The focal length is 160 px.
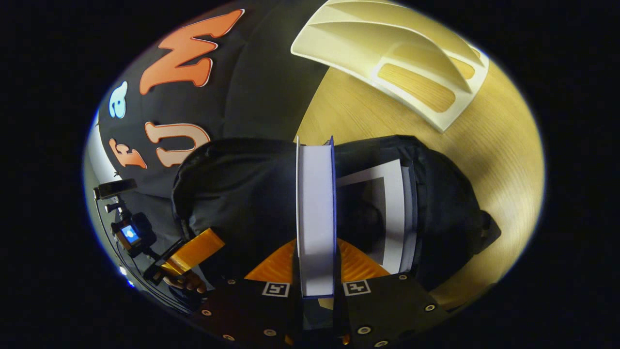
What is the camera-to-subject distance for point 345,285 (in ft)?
0.206

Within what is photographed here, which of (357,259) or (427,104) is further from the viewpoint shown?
(427,104)

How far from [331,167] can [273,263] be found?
0.324 ft

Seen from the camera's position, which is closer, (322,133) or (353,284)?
(353,284)

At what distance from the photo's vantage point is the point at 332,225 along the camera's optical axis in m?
0.121

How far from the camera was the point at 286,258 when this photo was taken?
0.105 meters

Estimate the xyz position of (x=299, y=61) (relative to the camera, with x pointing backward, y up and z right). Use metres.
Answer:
(-0.362, 0.426, -0.037)

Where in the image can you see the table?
(484, 145)

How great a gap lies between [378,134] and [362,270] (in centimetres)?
24.3

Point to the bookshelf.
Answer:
(402,63)

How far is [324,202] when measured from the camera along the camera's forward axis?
0.125m

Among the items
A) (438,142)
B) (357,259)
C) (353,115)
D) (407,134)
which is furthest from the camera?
(353,115)

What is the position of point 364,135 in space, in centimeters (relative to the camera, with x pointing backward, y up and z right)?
(-27.8, 9.4, 10.3)

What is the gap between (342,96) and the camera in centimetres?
34.8

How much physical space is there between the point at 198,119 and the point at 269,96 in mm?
275

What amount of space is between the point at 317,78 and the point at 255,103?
9.75 inches

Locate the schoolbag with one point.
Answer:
[242, 194]

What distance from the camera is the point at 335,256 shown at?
0.352 feet

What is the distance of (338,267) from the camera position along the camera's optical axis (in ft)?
0.294

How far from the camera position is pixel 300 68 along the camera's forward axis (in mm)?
388
